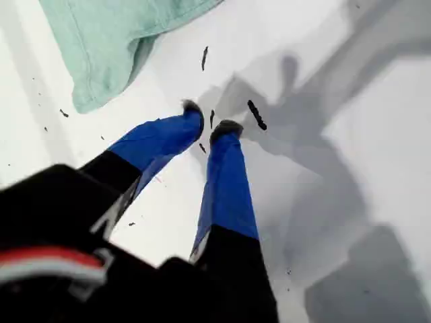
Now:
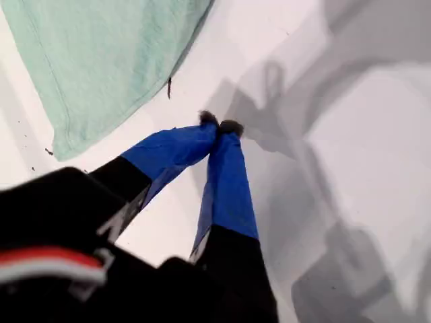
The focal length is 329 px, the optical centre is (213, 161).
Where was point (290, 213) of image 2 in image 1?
[315, 216]
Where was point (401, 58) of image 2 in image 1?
out of view
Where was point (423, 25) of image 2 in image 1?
out of view
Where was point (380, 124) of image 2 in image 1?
out of view
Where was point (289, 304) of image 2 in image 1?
[302, 306]
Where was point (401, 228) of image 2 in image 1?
out of view
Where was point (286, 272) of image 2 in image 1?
[303, 275]
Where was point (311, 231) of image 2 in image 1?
[336, 237]
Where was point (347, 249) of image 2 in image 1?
[375, 260]
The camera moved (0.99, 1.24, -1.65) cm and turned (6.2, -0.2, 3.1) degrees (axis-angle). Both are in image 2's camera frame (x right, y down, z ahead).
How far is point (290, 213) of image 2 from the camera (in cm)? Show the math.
Same point in image 1: (315, 216)
Lens distortion: small
Corrected for the turn = (315, 216) rotated by (-6.2, 0.2, -3.1) degrees = (323, 248)
Parallax in y = 248 - 213 = 35 px
Pixels from centre = 248 - 161 = 87 px
Depth = (focal length × move down - pixels from centre × move ahead) / parallax = (329 × 1.24 - 87 × (-1.65)) / 35 = (407.96 - (-143.55)) / 35 = 551.51 / 35 = 15.8 cm
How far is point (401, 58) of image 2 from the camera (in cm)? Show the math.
Same point in image 1: out of view, so can't triangulate
Estimated depth ≈ 12.1 cm
